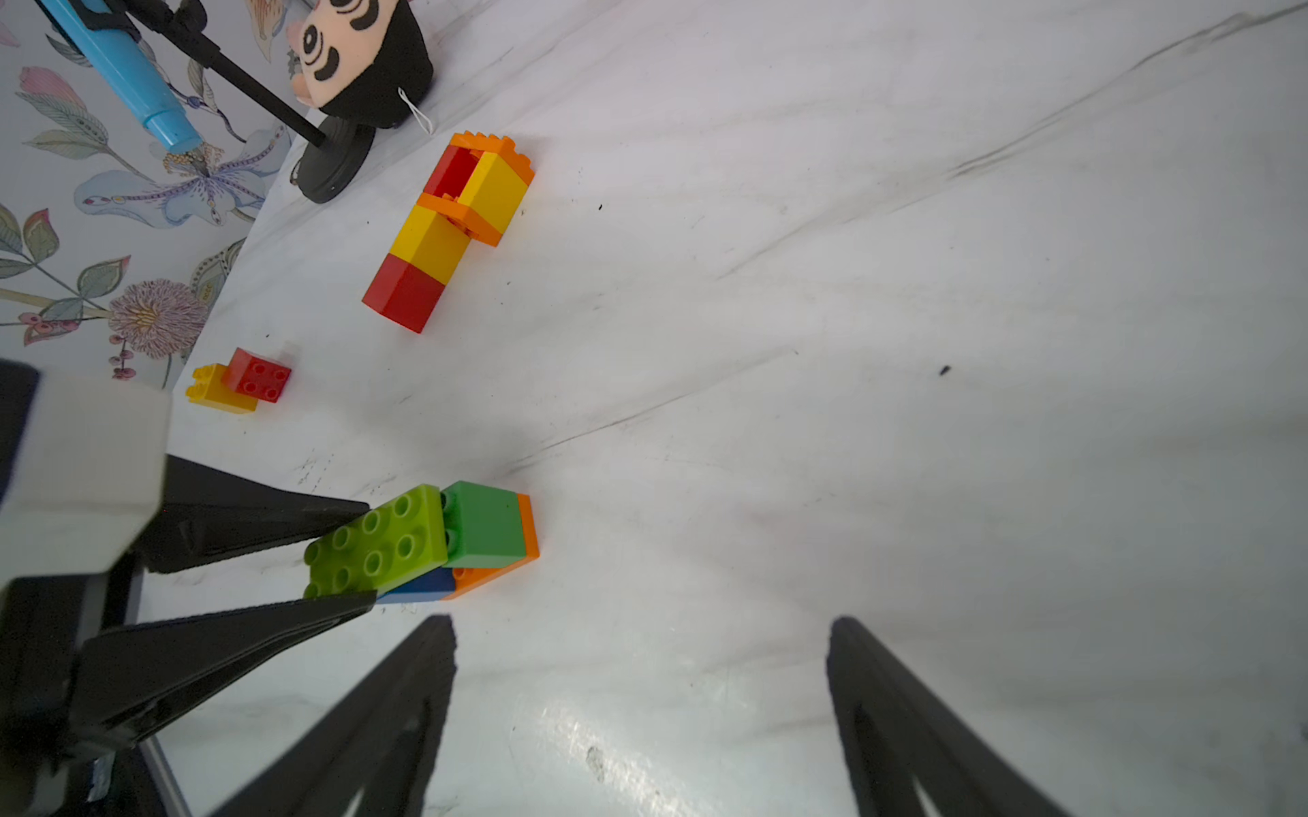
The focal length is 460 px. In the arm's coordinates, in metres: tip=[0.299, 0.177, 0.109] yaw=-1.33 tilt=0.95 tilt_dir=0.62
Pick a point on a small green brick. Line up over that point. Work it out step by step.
Small green brick: pixel (388, 546)
Where the gripper would land: (759, 628)
Gap right in the picture ~ -0.124 m
Gap up in the picture ~ 0.025 m
Picture right, in the arm's axes = (cos(yaw), sin(yaw)) = (cos(-1.33), sin(-1.33)) = (0.238, -0.971)
Picture up, in the arm's axes = (-sin(yaw), cos(yaw)) = (0.971, 0.238)
Move = gap right * picture right + gap up * picture up = -0.124 * (0.238, -0.971) + 0.025 * (0.971, 0.238) = (-0.005, 0.126) m
Goal = tip + move = (0.299, 0.177) + (-0.005, 0.126) = (0.294, 0.303) m
Distance to move = sqrt((-0.005)**2 + 0.126**2) = 0.126 m
Lined up already (within 0.02 m)? 0.126 >= 0.02, so no
